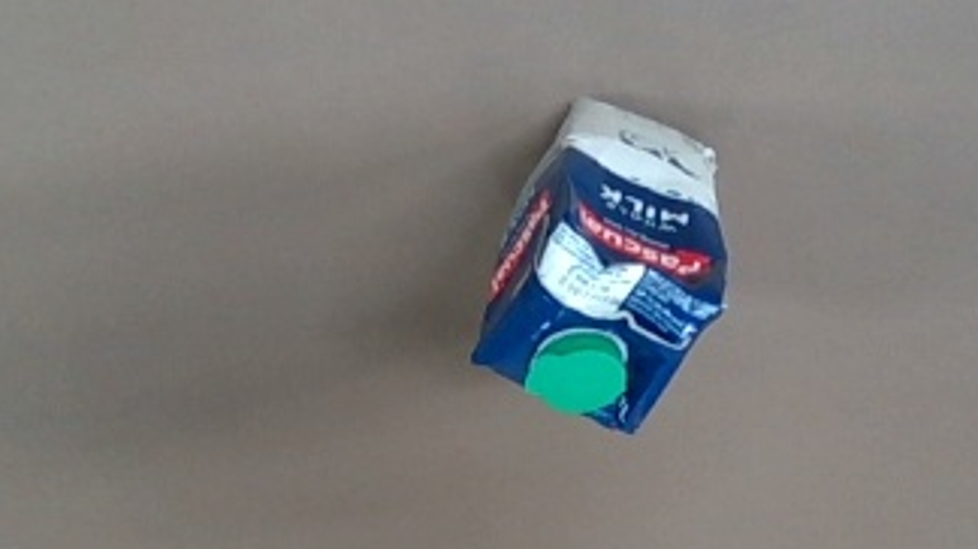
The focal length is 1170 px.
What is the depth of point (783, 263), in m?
0.594
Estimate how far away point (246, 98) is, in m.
0.567
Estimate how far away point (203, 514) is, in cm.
64.0
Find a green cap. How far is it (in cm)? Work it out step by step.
Pixel: (581, 369)
Endpoints: (529, 372), (626, 372)
Span in pixels = 626 - 529 = 97 px
Real span ≈ 3.3 cm
Distance from the camera = focal length · real span / span in pixels = 1170 · 3.3 / 97 = 39.8 cm
